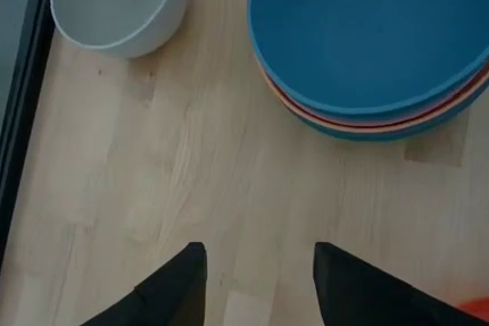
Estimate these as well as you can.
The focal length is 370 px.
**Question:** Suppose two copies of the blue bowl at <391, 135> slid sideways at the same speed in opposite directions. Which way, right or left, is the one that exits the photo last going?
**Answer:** Left.

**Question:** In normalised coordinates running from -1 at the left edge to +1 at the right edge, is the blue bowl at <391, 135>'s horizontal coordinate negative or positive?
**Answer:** Positive.

